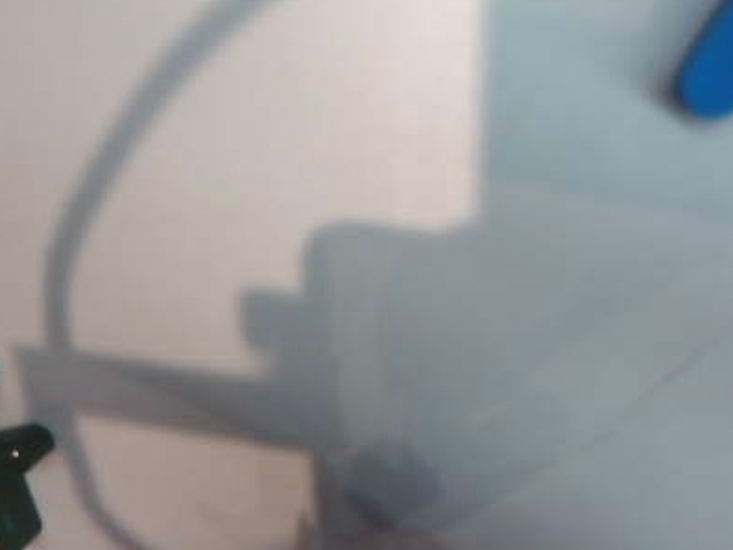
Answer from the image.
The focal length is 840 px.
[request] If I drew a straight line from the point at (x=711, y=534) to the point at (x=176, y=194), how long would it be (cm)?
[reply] 8.3
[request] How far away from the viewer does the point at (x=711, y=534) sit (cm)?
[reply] 11.0
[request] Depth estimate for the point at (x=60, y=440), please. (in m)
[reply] 0.134
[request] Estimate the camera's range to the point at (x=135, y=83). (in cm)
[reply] 10.5
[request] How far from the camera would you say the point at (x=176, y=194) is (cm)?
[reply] 11.0
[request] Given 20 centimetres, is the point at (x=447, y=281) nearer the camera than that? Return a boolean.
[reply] True
